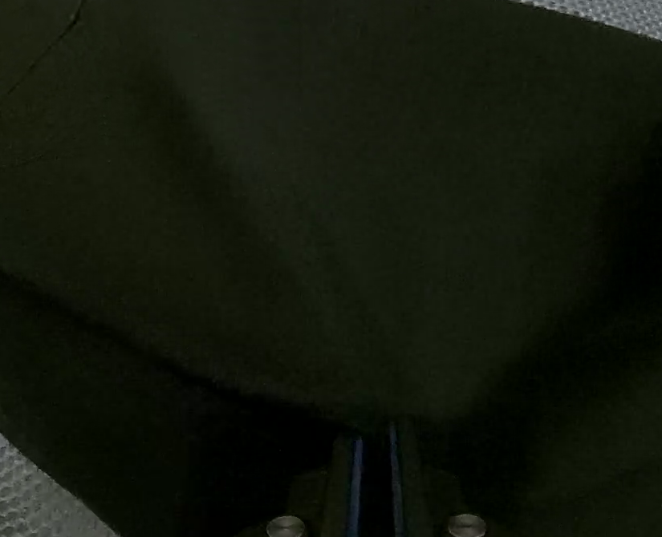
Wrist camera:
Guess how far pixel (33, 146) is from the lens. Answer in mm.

181

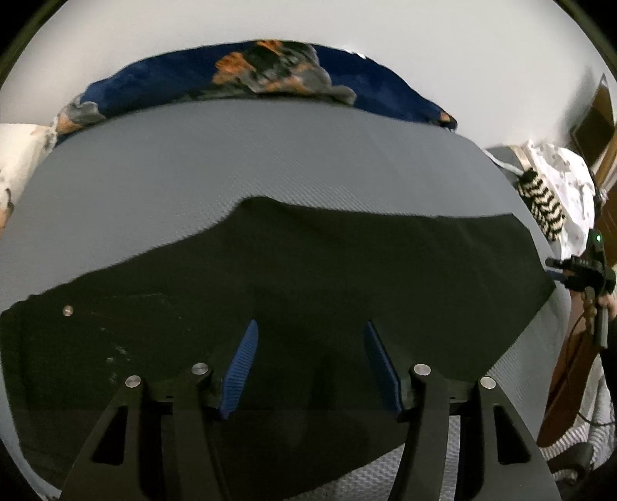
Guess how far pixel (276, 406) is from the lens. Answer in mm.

133

